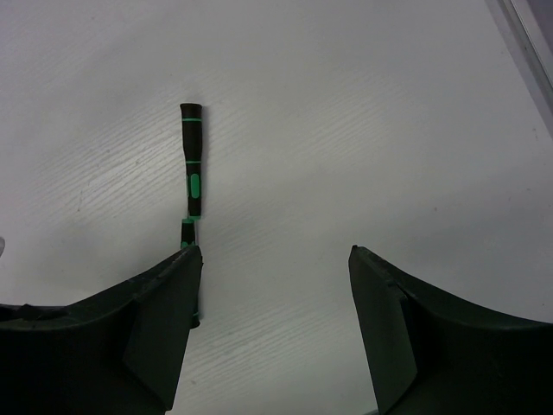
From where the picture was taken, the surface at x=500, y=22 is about 10.0 in away.
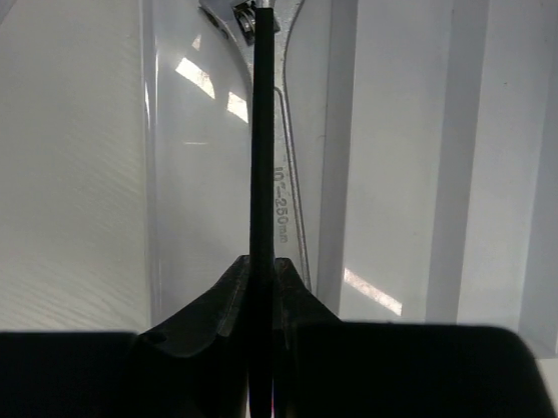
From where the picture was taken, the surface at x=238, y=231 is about 8.9 in away.
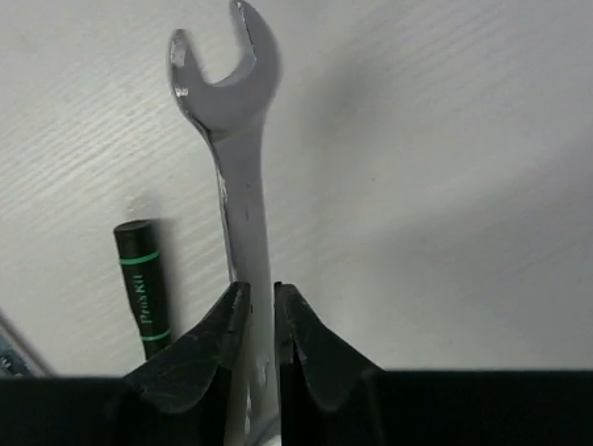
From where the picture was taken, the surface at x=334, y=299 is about 8.4 in away.
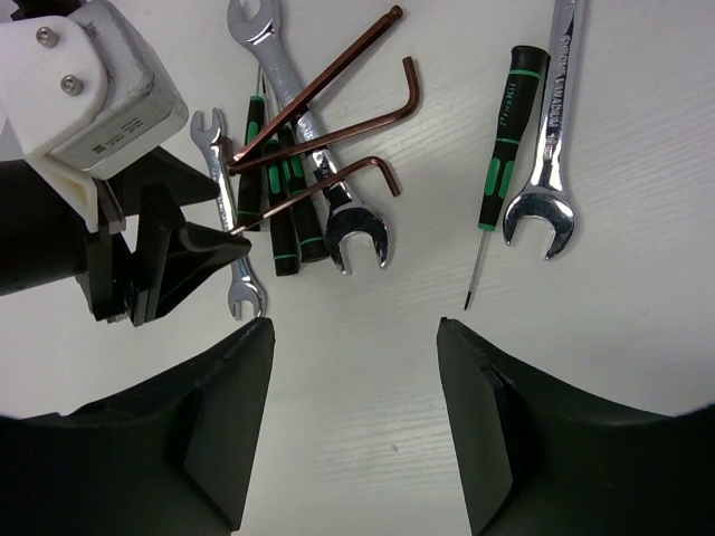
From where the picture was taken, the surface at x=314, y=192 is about 11.5 in away.
